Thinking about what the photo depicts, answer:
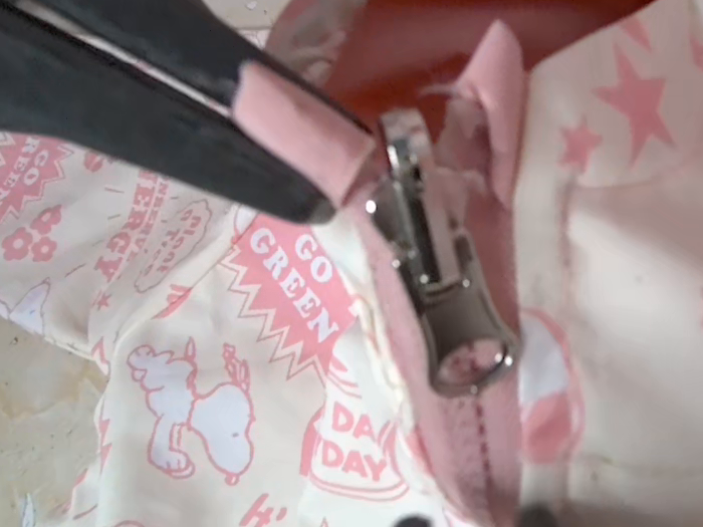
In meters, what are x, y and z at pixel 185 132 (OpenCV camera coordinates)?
(-0.018, -0.014, 0.078)

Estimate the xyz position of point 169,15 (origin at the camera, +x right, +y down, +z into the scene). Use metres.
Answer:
(-0.019, -0.025, 0.074)

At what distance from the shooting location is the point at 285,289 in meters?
0.28

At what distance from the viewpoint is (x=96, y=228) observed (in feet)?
1.22

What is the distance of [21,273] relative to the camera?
381mm

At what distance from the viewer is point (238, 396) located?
27.4 centimetres

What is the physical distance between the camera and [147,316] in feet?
0.98

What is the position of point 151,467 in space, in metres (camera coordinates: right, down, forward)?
(-0.070, 0.068, 0.271)

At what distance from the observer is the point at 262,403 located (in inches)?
10.67

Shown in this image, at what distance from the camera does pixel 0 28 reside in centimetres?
7.2

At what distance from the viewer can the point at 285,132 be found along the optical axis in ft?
0.26

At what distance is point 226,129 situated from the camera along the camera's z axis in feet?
0.26
